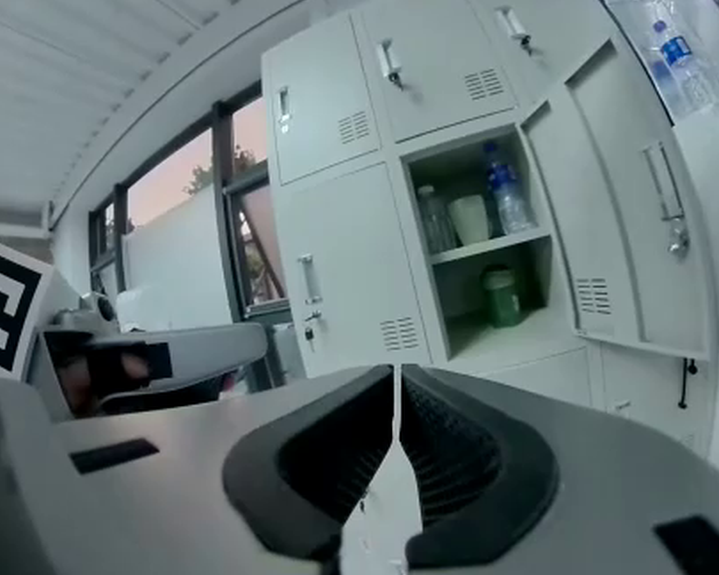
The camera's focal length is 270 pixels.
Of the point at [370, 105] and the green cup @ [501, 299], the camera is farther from the green cup @ [501, 299].
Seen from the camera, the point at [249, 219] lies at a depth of 1.63 m.
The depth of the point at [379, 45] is 0.47 m.
